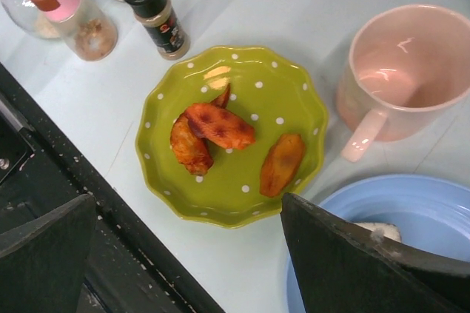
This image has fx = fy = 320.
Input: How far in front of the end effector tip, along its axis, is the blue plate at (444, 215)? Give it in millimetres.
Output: 53 millimetres along the approach axis.
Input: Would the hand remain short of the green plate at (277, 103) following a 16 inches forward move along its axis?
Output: No
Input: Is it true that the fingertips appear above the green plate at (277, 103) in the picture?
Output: No.
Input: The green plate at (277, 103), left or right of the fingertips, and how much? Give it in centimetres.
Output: It comes to 9.1 centimetres to the right.
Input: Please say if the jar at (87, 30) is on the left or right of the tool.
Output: It's left for the jar at (87, 30).
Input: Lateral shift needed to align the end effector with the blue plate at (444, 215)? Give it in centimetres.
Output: That's 21.6 centimetres to the right.
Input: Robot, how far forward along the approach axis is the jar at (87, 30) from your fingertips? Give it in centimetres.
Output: Still 27.9 centimetres.
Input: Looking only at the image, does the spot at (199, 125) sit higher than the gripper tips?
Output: Yes.
